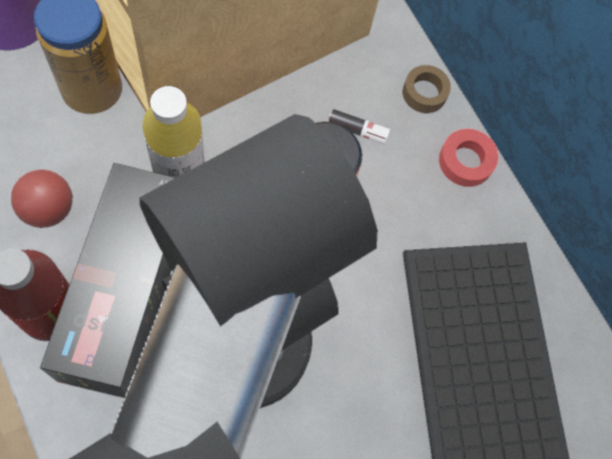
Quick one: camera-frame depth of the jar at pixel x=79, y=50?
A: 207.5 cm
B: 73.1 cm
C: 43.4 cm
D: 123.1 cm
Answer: B
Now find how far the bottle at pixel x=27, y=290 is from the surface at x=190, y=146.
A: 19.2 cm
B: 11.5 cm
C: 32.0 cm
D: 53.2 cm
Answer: A
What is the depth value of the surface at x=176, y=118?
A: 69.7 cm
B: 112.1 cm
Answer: A
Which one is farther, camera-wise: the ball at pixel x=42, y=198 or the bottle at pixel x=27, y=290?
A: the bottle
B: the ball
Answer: B
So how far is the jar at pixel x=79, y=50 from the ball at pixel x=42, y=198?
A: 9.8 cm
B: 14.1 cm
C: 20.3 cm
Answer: B
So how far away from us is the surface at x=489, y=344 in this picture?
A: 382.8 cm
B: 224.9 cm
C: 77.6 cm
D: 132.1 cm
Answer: C
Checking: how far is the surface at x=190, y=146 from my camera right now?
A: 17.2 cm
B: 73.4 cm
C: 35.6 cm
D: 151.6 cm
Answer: B
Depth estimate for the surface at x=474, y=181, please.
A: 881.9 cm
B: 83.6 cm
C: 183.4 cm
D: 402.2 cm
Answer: B
